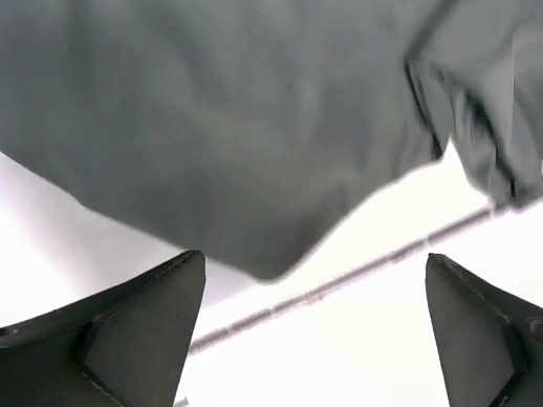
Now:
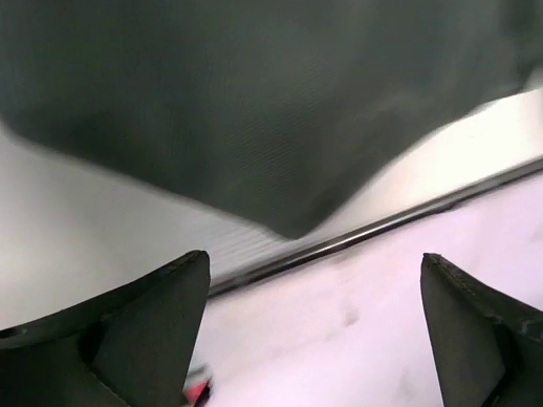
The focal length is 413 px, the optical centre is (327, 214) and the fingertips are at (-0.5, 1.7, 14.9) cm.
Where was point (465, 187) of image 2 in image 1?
[412, 241]
